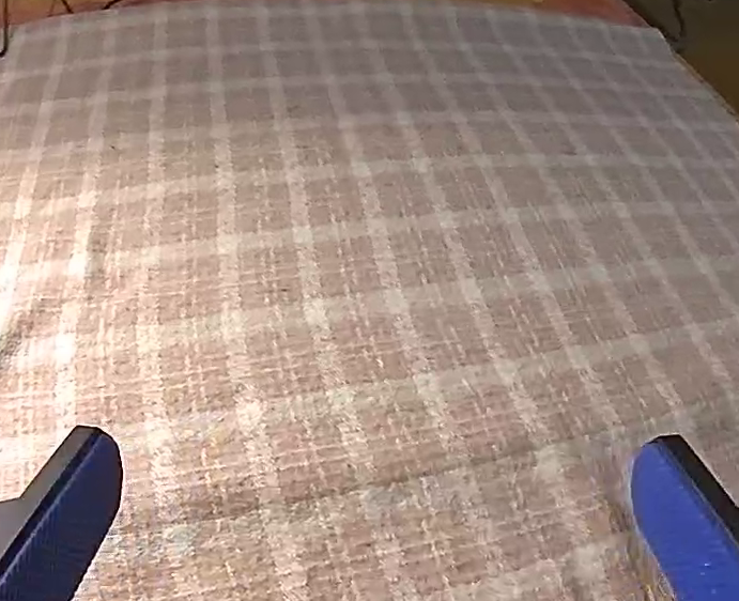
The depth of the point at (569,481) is 11 inches.
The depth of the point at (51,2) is 19 inches.
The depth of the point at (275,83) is 17 inches.
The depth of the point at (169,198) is 14 inches.
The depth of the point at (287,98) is 16 inches.
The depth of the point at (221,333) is 12 inches.
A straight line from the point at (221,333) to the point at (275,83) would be 8 inches long.
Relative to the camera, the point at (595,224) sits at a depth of 15 inches.
